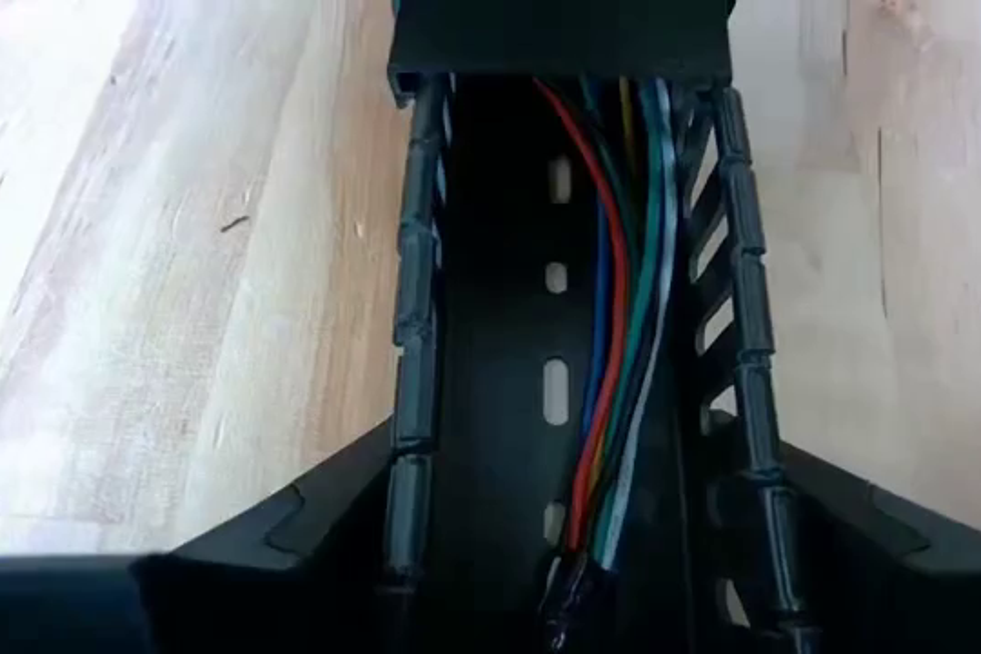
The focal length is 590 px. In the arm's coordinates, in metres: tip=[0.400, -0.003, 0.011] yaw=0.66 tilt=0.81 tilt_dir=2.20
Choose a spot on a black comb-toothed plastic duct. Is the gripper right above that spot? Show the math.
Black comb-toothed plastic duct: pixel (556, 393)
Spot straight below the gripper: (562, 434)
Error right in the picture: about -0.001 m
Error up in the picture: about 0.007 m
Picture right, in the arm's axes = (cos(yaw), sin(yaw)) = (cos(0.66), sin(0.66)) = (0.790, 0.613)
Picture up, in the arm's axes = (-sin(yaw), cos(yaw)) = (-0.613, 0.790)
Move = error right * picture right + error up * picture up = -0.001 * (0.790, 0.613) + 0.007 * (-0.613, 0.790) = (-0.005, 0.005) m
Goal = tip + move = (0.400, -0.003) + (-0.005, 0.005) = (0.395, 0.002) m
Length of the move = sqrt((-0.005)^2 + 0.005^2) = 0.007 m
Lined up (within 0.02 m)? 0.007 < 0.02, so yes
